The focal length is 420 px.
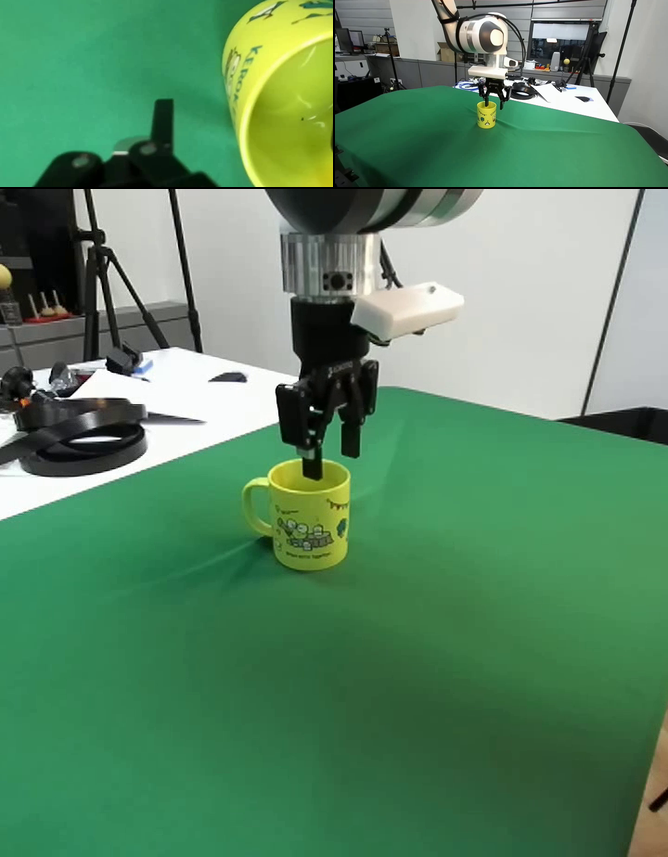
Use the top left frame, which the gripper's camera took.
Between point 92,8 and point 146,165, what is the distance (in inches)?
5.81

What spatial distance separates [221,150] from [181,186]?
7.01 inches

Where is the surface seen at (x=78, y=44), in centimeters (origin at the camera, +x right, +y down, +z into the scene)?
(-5.2, -2.9, 24.8)

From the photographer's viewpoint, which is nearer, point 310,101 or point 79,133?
point 310,101

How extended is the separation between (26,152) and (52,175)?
18.1 centimetres

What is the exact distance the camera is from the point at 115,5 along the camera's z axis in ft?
0.783

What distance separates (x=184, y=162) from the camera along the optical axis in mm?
277

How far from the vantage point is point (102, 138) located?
0.272 meters

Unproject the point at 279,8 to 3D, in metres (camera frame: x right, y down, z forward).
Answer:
(0.056, -0.042, 0.202)

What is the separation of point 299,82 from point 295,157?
0.159 ft

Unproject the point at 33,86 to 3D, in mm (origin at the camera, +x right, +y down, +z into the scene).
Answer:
(-81, -5, 260)

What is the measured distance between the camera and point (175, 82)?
255mm

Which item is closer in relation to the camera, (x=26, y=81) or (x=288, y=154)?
(x=288, y=154)

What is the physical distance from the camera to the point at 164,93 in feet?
0.847

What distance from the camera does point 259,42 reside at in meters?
0.180

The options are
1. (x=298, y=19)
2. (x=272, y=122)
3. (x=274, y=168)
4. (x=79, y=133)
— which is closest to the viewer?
(x=298, y=19)

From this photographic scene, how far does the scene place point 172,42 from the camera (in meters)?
0.246

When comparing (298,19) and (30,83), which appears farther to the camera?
(30,83)

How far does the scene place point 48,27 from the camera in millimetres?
245

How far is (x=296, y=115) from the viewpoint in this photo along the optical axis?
246mm

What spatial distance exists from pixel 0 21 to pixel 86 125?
0.081m

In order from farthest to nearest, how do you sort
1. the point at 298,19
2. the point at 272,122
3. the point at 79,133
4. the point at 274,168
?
1. the point at 79,133
2. the point at 272,122
3. the point at 274,168
4. the point at 298,19

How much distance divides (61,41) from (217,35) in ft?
0.302
